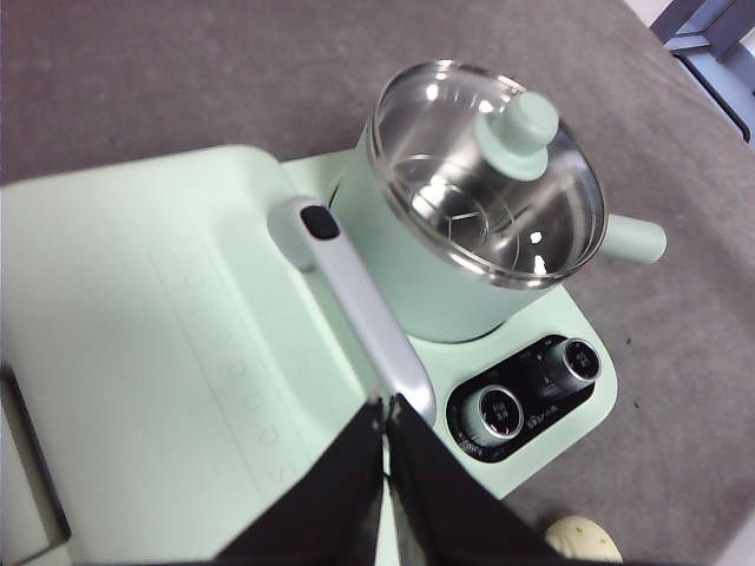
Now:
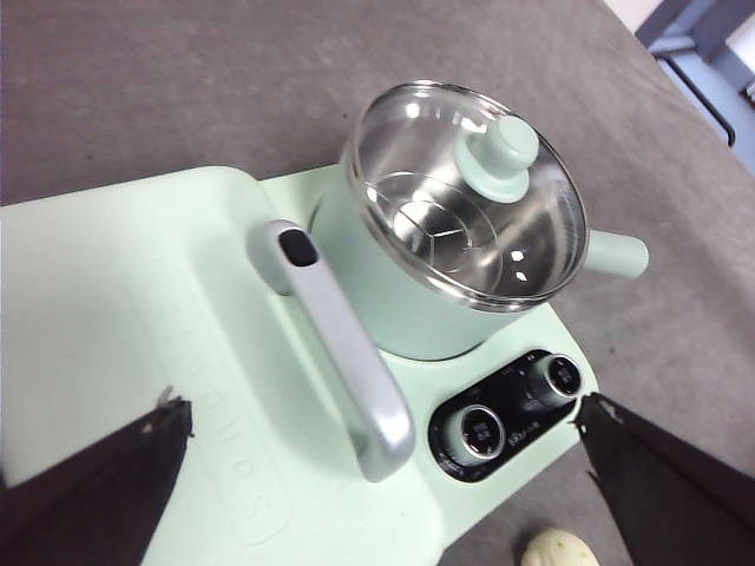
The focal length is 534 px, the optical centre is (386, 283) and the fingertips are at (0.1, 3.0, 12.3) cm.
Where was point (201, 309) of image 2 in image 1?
[225, 283]
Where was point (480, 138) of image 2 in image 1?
[499, 116]
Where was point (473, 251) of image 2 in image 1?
[490, 235]
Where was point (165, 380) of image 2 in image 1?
[192, 351]
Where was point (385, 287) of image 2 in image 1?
[406, 264]
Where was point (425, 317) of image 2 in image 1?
[446, 295]
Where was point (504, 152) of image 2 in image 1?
[524, 128]
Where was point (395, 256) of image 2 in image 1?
[417, 233]
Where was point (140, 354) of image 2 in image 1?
[168, 325]
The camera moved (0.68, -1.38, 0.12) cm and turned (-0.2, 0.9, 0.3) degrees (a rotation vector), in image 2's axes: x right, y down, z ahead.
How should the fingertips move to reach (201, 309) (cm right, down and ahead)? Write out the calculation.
Match in image 1: (225, 283)
Lens distortion: small
Without the rotation = (225, 283) rotated by (0.2, -0.9, -0.3) degrees = (216, 282)
Shift in y = 282 - 309 = -27 px
Pixels from centre = 282 - 283 = -1 px
Depth = (focal length * move down - pixels from centre * move ahead) / shift = (534 * (-1.38) - (-1) * 0.12) / (-27) = (-736.92 - (-0.12)) / (-27) = -736.8 / (-27) = 27.3 cm
Right of the camera = (x - centre x) * depth / focal length = (201 - 386) * 27.3 / 534 = -9.5 cm
Down from the camera = (y - centre y) * depth / focal length = (309 - 283) * 27.3 / 534 = 1.3 cm
From the fingertips = (right, down, depth) - fingertips = (-9.5, 1.3, 27.3) - (0.1, 3.0, 12.3) = (-9.6, -1.7, 15.0) cm
Between the fingers? no
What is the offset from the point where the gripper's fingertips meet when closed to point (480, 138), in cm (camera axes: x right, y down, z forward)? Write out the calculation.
Match in image 1: (499, 116)
Lens distortion: small
Without the rotation = (499, 116) rotated by (0.2, -0.9, -0.3) degrees = (490, 114)
Shift in y = 114 - 138 = -24 px
Pixels from centre = 114 - 283 = -169 px
Depth = (focal length * move down - pixels from centre * move ahead) / shift = (534 * (-1.38) - (-169) * 0.12) / (-24) = (-736.92 - (-20.28)) / (-24) = -716.64 / (-24) = 29.9 cm
Right of the camera = (x - centre x) * depth / focal length = (480 - 386) * 29.9 / 534 = 5.3 cm
Down from the camera = (y - centre y) * depth / focal length = (138 - 283) * 29.9 / 534 = -8.1 cm
From the fingertips = (right, down, depth) - fingertips = (5.3, -8.1, 29.9) - (0.1, 3.0, 12.3) = (5.2, -11.1, 17.6) cm
Between the fingers? no
